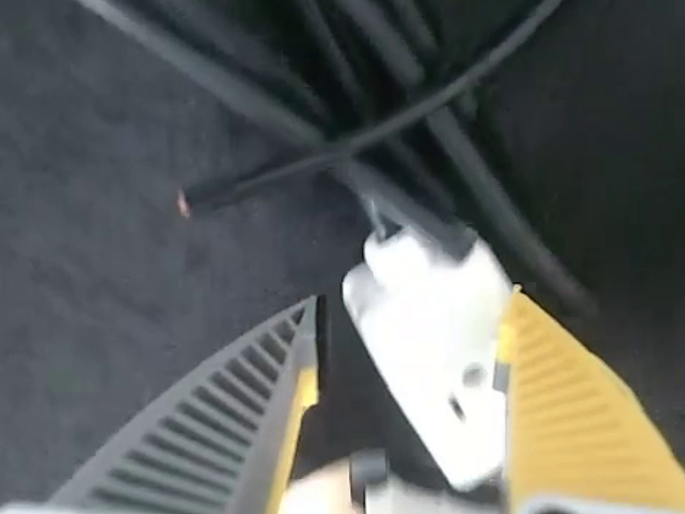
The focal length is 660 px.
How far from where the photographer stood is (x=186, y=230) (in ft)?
0.429

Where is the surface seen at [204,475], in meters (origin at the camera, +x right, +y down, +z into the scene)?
(-0.018, 0.028, 0.088)

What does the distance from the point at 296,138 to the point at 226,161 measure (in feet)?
0.048

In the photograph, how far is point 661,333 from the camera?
144 millimetres

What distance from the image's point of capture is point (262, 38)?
10.7 centimetres

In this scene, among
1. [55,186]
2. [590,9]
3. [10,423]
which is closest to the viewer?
[590,9]

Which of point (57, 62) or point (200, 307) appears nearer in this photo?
point (57, 62)

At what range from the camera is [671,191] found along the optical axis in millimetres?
123

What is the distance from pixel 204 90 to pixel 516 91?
54 mm

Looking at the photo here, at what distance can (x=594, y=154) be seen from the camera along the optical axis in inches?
4.69

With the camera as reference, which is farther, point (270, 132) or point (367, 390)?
point (367, 390)

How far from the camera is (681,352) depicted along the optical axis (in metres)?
0.147

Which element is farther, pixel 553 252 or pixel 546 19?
pixel 553 252

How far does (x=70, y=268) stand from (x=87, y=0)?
5.6 cm

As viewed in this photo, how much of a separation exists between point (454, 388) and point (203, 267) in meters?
0.058

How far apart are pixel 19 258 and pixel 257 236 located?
0.160ft

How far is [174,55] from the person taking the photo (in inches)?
4.30

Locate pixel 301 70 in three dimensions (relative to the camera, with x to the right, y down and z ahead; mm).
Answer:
(-7, -32, 110)

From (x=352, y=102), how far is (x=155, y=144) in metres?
0.037

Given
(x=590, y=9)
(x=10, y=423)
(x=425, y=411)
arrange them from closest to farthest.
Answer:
(x=590, y=9), (x=425, y=411), (x=10, y=423)

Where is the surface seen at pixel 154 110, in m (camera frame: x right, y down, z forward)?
(-0.033, -0.026, 0.116)

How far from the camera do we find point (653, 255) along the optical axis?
0.132 m

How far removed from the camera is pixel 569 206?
0.412 feet
